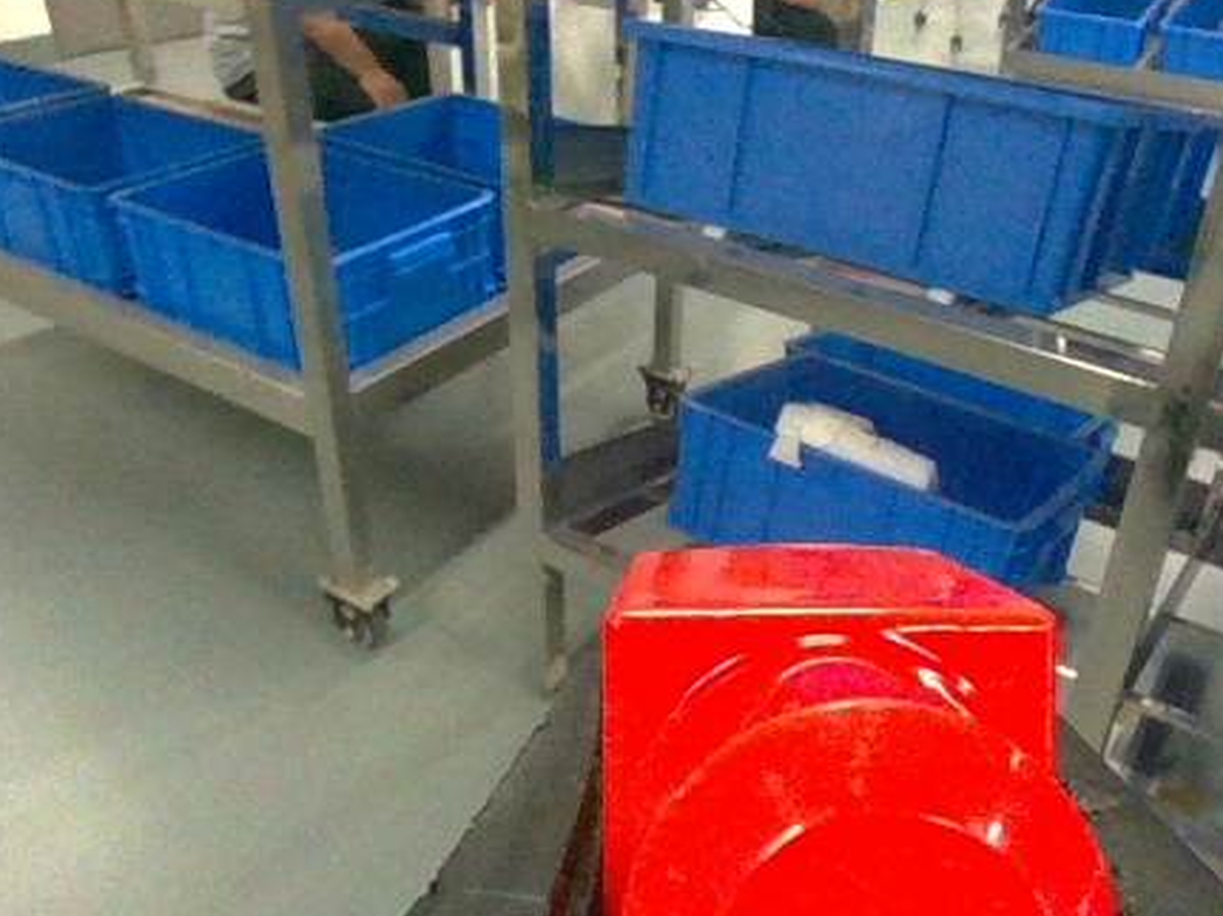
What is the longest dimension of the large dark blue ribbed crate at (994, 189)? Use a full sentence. The overall length of the large dark blue ribbed crate at (994, 189) works out to 51.0cm.
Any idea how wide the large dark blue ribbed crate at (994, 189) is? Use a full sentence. The real width of the large dark blue ribbed crate at (994, 189) is roughly 17.3cm.
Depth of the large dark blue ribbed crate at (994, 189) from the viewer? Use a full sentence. In this image, the depth of the large dark blue ribbed crate at (994, 189) is roughly 93.9cm.
